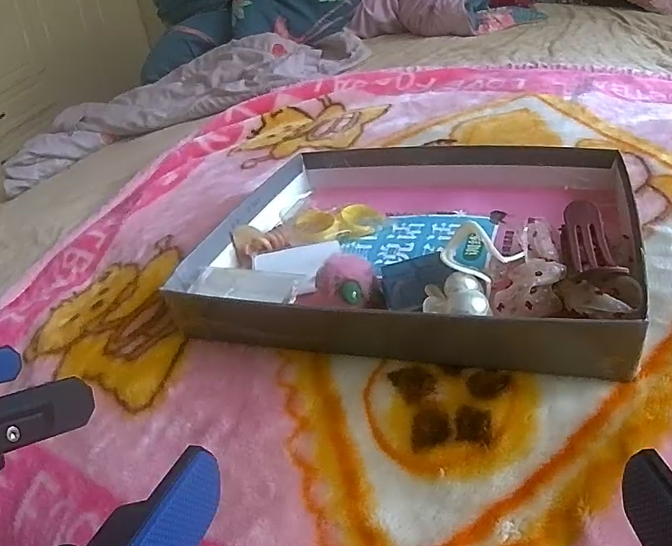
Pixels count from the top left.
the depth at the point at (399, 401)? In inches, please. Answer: Around 10.3 in.
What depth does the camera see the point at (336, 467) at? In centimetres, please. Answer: Looks like 24.3 cm.
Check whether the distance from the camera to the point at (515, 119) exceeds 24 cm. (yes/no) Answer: yes
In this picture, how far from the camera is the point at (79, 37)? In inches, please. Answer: I'd say 90.1 in.
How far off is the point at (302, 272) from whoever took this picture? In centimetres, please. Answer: Around 36.1 cm.
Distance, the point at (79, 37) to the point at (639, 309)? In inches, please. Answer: It's about 114.4 in.
